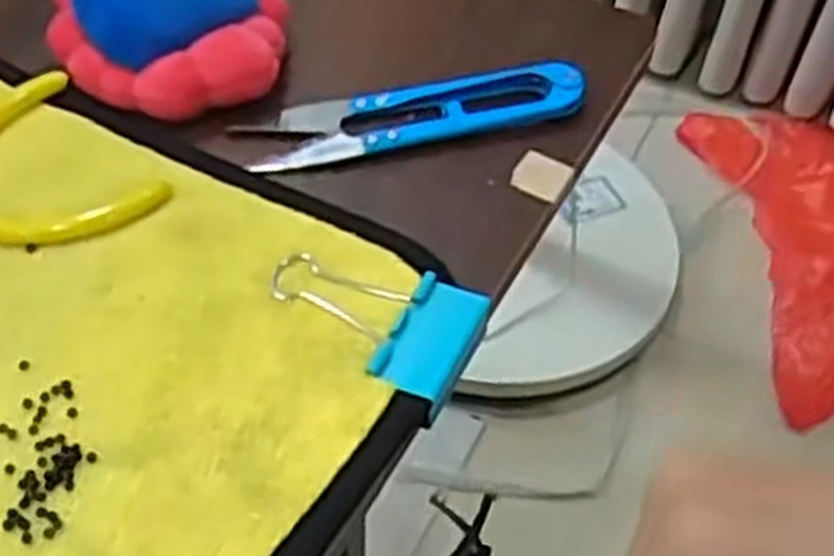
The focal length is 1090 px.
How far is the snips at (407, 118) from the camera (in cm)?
37.2
